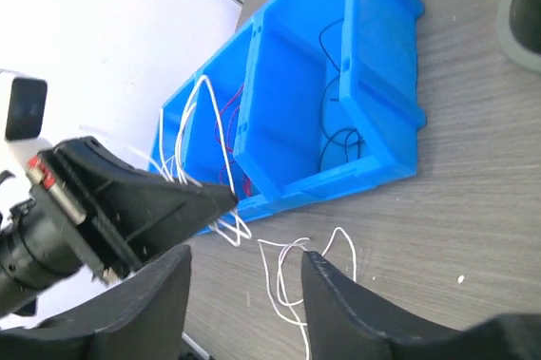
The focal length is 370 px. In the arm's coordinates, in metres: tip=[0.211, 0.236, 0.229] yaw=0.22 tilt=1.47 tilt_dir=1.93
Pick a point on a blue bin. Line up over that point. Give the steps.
Blue bin: at (322, 120)
Spot straight below the gripper: (496, 331)
Offset right in the image ≈ -0.116 m
Offset up in the image ≈ 0.281 m
Image right, in the arm's axes = (cos(yaw), sin(yaw)) = (cos(0.22), sin(0.22)) = (0.976, 0.218)
Image up, in the arm's axes = (-sin(yaw), cos(yaw)) = (-0.218, 0.976)
Move = offset right · image right + offset up · image up = -0.116 · (0.976, 0.218) + 0.281 · (-0.218, 0.976) = (-0.174, 0.249) m
Target = tip + move = (0.211, 0.236) + (-0.174, 0.249) = (0.037, 0.485) m
Length of the move = √((-0.174)² + 0.249²) = 0.304 m
Already lined up (within 0.02 m)? 0.304 ≥ 0.02, so no
